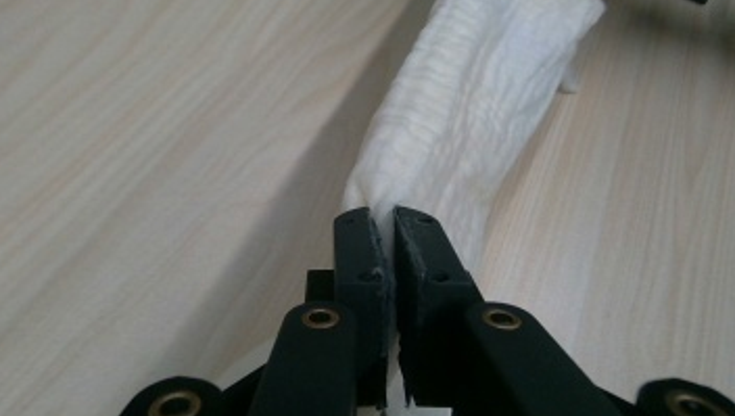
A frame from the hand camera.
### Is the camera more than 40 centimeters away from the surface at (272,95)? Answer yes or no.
No.

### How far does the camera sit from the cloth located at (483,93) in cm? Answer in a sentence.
The scene depth at the cloth located at (483,93) is 18.6 centimeters.

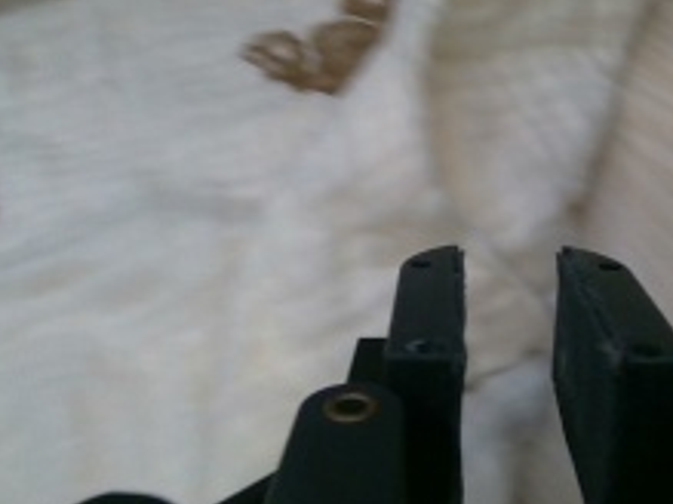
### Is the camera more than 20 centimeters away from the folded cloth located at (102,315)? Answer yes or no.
No.

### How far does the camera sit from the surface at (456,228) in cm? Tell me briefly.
The scene depth at the surface at (456,228) is 16.4 centimeters.

